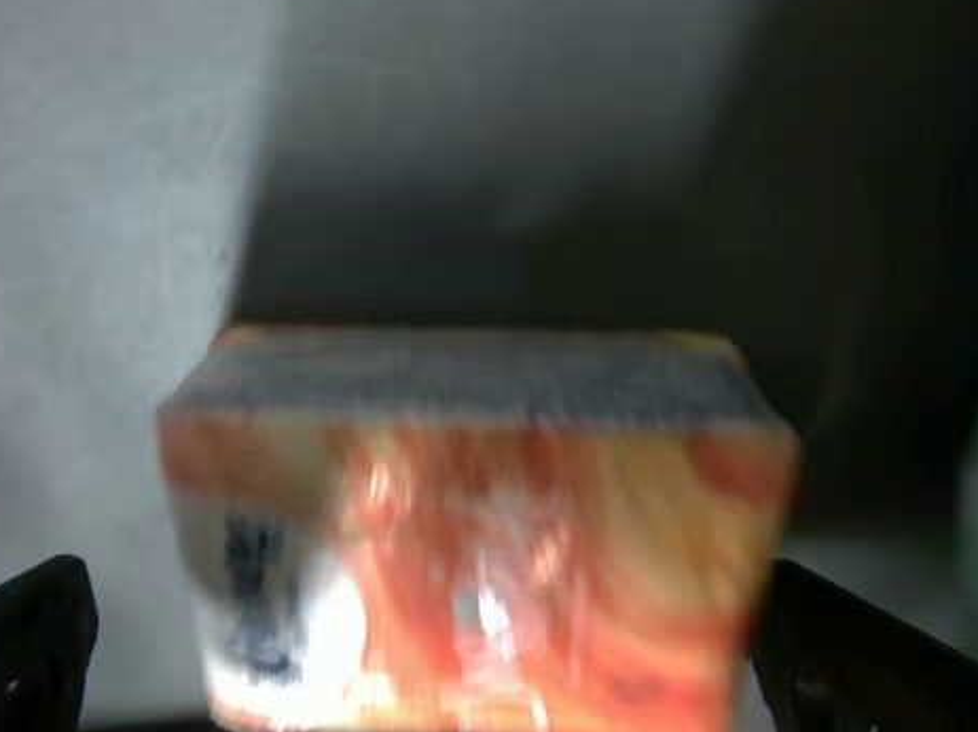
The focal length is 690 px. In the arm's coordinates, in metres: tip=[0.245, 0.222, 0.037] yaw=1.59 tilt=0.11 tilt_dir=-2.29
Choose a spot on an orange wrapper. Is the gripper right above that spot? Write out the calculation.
Orange wrapper: pixel (479, 502)
Where the gripper would land: (408, 597)
Gap right in the picture ≈ 0.008 m
Gap up in the picture ≈ 0.024 m
Picture right, in the arm's axes = (cos(yaw), sin(yaw)) = (cos(1.59), sin(1.59)) = (-0.019, 1.000)
Picture up, in the arm's axes = (-sin(yaw), cos(yaw)) = (-1.000, -0.019)
Move = gap right × picture right + gap up × picture up = 0.008 × (-0.019, 1.000) + 0.024 × (-1.000, -0.019) = (-0.024, 0.008) m
Target = tip + move = (0.245, 0.222) + (-0.024, 0.008) = (0.221, 0.230) m
Length of the move = √((-0.024)² + 0.008²) = 0.025 m
Lined up (within 0.02 m)? 0.025 ≥ 0.02, so no
